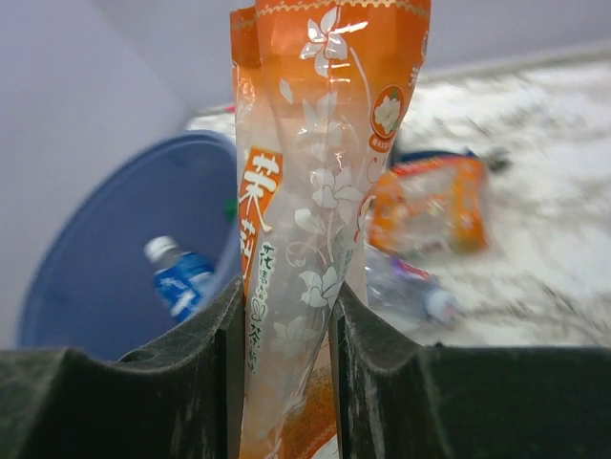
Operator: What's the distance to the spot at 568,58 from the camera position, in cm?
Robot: around 52.9 cm
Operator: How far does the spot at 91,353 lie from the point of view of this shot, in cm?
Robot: around 34.1 cm
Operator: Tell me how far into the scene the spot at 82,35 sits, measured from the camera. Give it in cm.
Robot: around 78.4 cm
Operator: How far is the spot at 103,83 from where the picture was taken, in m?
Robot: around 0.828 m
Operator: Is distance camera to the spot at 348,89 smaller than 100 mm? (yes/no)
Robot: yes
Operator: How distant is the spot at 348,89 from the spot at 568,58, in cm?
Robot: around 61.1 cm
